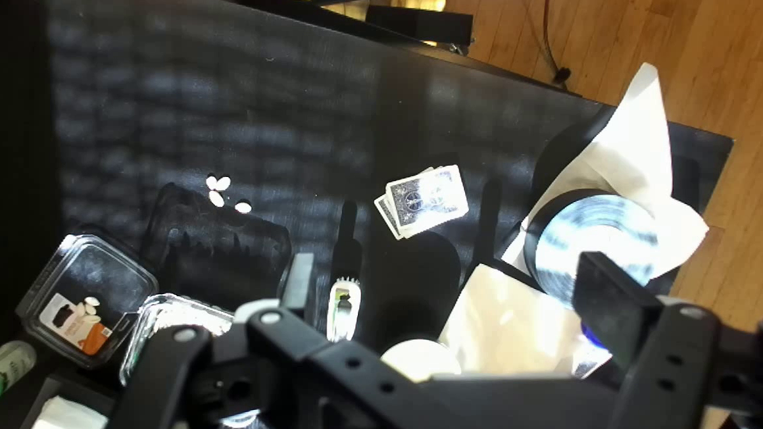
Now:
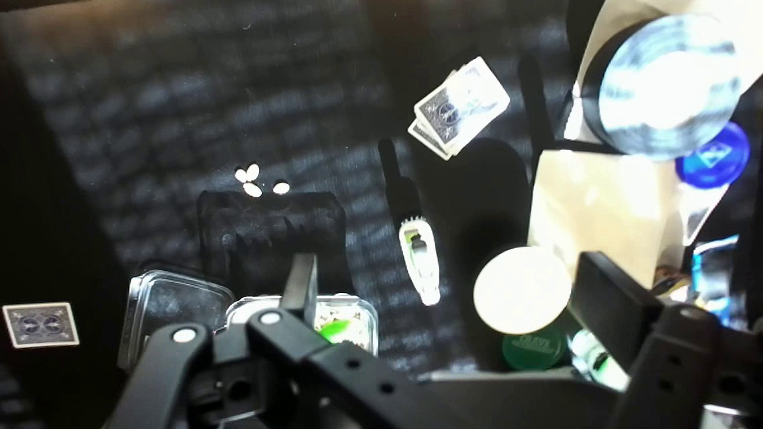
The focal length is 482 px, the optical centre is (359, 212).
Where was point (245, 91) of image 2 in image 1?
[246, 111]
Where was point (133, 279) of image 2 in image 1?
[68, 236]
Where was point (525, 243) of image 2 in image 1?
[436, 338]
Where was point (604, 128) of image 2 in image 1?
[535, 264]
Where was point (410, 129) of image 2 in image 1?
[376, 202]
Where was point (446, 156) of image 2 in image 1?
[398, 236]
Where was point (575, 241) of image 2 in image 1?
[478, 353]
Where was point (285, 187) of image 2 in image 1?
[247, 208]
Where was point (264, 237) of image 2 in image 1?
[209, 244]
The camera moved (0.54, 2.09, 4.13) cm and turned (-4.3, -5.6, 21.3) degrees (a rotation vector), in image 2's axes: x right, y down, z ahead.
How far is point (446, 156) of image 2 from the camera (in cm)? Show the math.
Match in image 1: (398, 236)
Lens distortion: small
Without the rotation = (398, 236) rotated by (4.3, 5.6, -21.3) degrees = (444, 176)
Parallax in y = 176 − 156 = 20 px
Pixels from centre = 176 − 212 = -36 px
Depth = (focal length × move down − pixels from centre × move ahead) ÷ parallax = (482 × 2.09 − (-36) × 4.13) ÷ 20 = (1007.38 − (-148.68)) ÷ 20 = 1156.06 ÷ 20 = 57.8 cm
